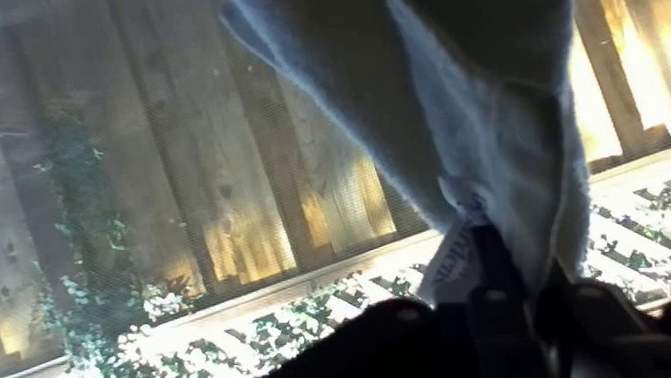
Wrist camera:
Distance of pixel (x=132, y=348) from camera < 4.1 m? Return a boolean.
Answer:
True
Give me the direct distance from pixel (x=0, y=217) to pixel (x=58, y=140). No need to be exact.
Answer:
About 0.3 m.
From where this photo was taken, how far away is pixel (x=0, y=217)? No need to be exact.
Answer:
About 1.9 m.
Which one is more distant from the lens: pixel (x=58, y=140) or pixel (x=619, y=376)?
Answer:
Pixel (x=58, y=140).
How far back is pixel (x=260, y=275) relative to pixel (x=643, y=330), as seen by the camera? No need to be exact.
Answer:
About 1.6 m.
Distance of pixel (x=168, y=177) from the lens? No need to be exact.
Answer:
About 1.8 m.
